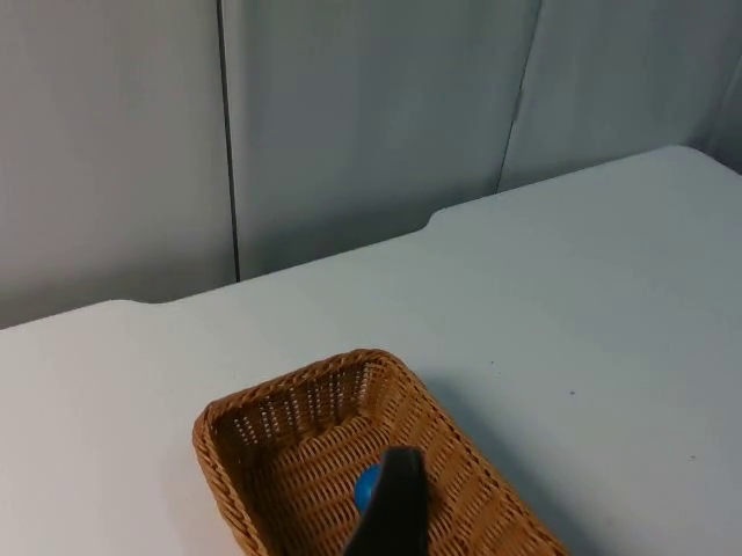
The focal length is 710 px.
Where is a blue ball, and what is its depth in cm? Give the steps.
Location: (366, 481)
Endpoints: (357, 507), (372, 466)
Apparent size = sqrt((372 - 357)^2 + (507 - 466)^2) = 44 px
Physical size: about 3.4 cm
Distance = focal length * physical size / apparent size = 710 * 3.4 / 44 = 54.9 cm
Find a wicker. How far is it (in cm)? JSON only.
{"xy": [284, 446], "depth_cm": 62.4}
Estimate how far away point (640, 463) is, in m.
0.654
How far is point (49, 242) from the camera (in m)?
0.733
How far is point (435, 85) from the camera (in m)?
0.842
